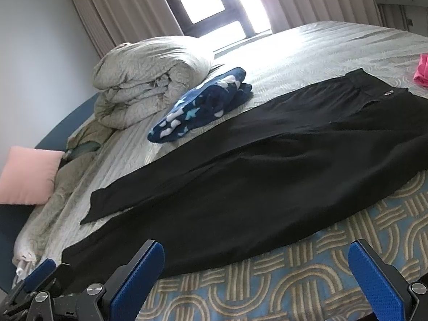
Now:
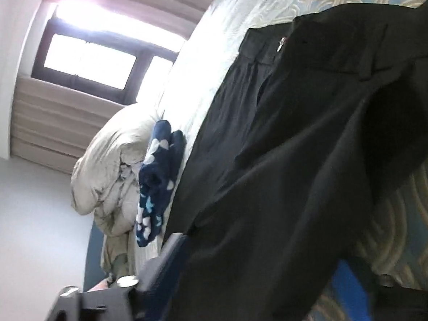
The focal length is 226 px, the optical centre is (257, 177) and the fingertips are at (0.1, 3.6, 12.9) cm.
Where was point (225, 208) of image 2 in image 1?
[311, 140]
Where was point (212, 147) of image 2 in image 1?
[295, 110]
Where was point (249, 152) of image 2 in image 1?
[344, 124]
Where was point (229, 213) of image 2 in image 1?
[312, 144]
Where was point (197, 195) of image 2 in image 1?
[262, 129]
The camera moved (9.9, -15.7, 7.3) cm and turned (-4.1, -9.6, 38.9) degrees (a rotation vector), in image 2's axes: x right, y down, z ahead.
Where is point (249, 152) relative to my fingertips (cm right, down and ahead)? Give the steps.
Match in image 1: (344, 124)
Lens distortion: too large to triangulate
Depth by eye ~ 20.1 cm
Right of the camera = (x - centre x) * depth / focal length = (249 - 257) * 20.1 / 226 = -0.7 cm
Down from the camera = (y - centre y) * depth / focal length = (152 - 177) * 20.1 / 226 = -2.2 cm
From the fingertips = (right, down, depth) - fingertips = (-0.7, -2.2, 20.1) - (0.1, 3.6, 12.9) = (-0.8, -5.8, 7.2) cm
Between the fingers? no
